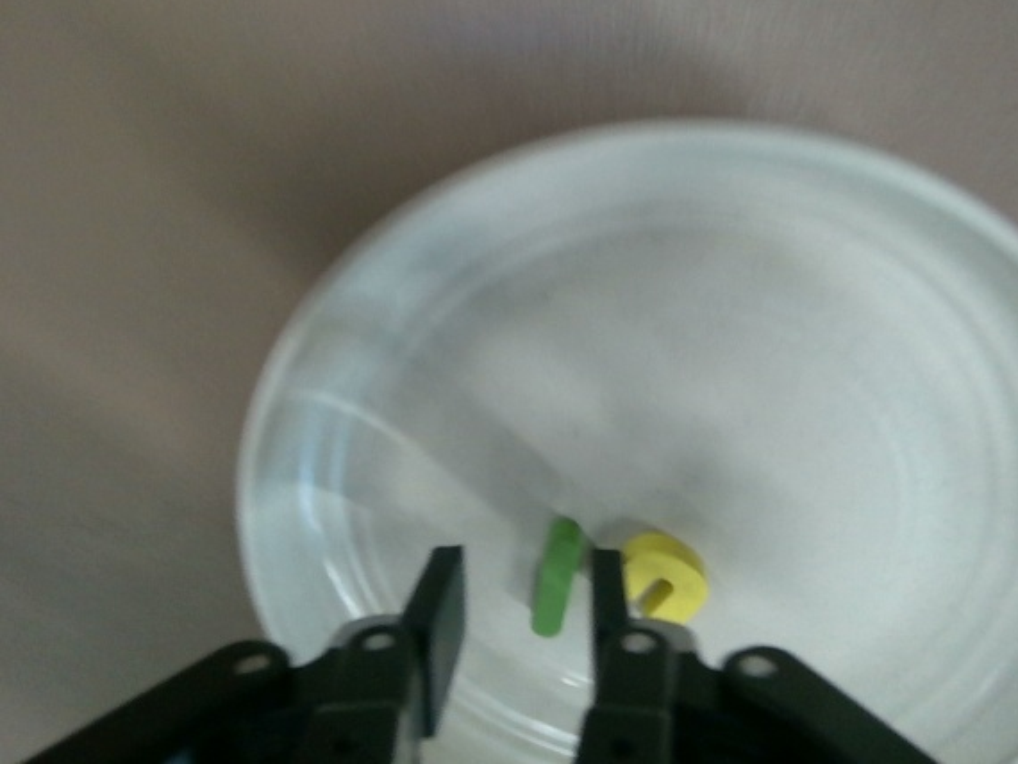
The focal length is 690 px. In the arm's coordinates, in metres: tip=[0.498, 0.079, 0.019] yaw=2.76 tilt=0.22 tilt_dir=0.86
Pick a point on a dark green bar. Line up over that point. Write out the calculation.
Dark green bar: at (559, 575)
Going straight down, the gripper lands at: (536, 557)
Offset right in the picture ≈ 0.007 m
Offset up in the picture ≈ -0.003 m
Picture right, in the arm's axes = (cos(yaw), sin(yaw)) = (cos(2.76), sin(2.76)) = (-0.928, 0.372)
Picture up, in the arm's axes = (-sin(yaw), cos(yaw)) = (-0.372, -0.928)
Move = offset right * picture right + offset up * picture up = 0.007 * (-0.928, 0.372) + (-0.003) * (-0.372, -0.928) = (-0.005, 0.005) m
Goal = tip + move = (0.498, 0.079) + (-0.005, 0.005) = (0.493, 0.084) m
Length of the move = sqrt((-0.005)^2 + 0.005^2) = 0.007 m
Lined up already (within 0.02 m)? 0.007 < 0.02, so yes
